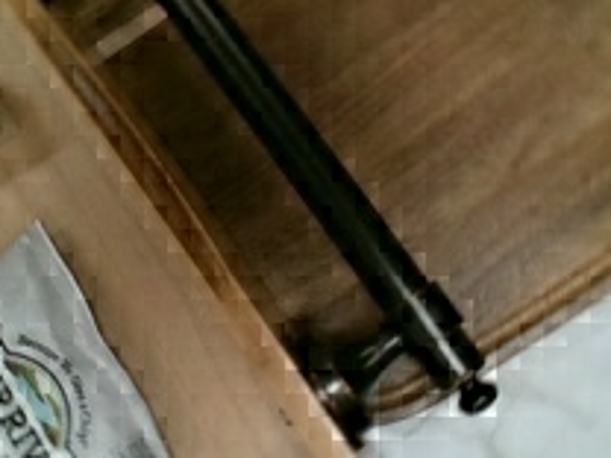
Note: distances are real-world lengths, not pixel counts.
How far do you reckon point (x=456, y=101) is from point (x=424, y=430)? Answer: 15.2 centimetres
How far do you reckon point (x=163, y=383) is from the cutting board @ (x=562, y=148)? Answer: 20.9 centimetres
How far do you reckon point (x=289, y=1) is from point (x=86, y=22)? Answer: 10.0 centimetres
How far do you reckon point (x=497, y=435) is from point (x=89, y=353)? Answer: 18.7 centimetres
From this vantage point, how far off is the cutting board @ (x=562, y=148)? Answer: 41.4 centimetres
